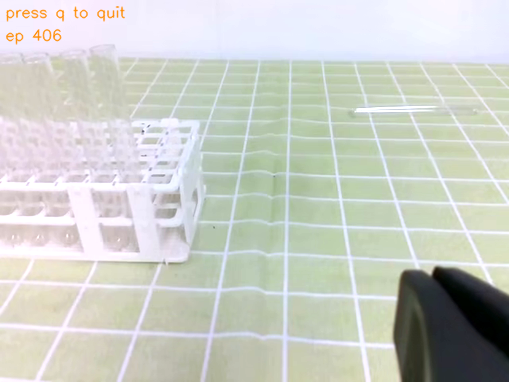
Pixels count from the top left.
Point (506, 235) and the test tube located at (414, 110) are 247 mm apart.
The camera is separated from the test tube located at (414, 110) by 589 mm.
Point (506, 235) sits 384 mm from the camera.
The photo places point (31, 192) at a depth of 331 mm.
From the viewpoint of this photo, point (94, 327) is 310 mm away.
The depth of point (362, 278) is 344 mm.
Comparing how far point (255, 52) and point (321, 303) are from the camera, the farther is point (255, 52).
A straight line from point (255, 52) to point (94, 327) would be 570 mm long.
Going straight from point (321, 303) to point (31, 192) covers 210 mm.
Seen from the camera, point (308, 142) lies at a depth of 522 mm.
